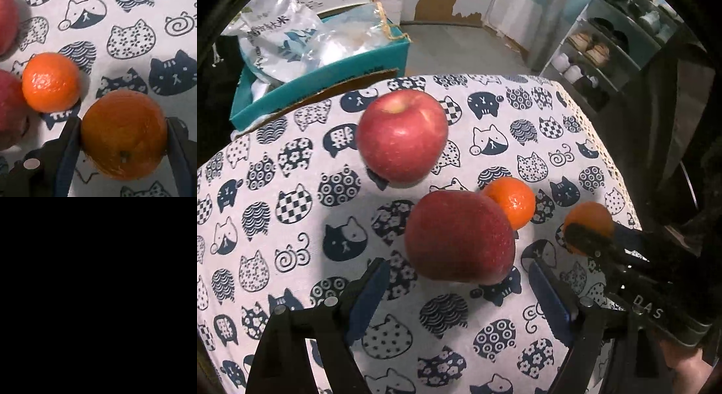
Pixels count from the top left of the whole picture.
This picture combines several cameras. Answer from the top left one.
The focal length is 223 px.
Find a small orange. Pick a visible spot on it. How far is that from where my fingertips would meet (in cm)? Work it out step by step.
Where the fingertips would meet: at (123, 128), depth: about 12.9 cm
Small orange: at (51, 82), depth: about 14.8 cm
Forward = object depth - fingertip depth = 14.8 - 12.9 = 1.9 cm
Right of the fingertips: about -4.9 cm
Down from the fingertips: about -2.6 cm
Distance = sqrt(forward^2 + right^2 + down^2) = sqrt(1.9^2 + (-4.9)^2 + (-2.6)^2) = 5.9 cm
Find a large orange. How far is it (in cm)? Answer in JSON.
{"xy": [125, 133], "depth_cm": 9.3}
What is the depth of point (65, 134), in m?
0.10
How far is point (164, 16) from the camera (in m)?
0.19
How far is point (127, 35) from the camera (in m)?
0.19
